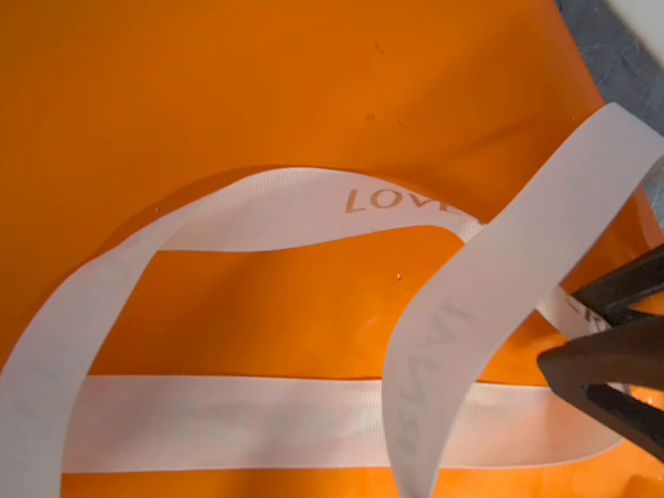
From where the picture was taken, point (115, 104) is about 15.6cm away.
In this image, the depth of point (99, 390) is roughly 15.5cm.
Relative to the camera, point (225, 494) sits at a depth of 15.6cm.
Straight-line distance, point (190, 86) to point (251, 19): 2.7cm.
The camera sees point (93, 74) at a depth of 15.5cm.
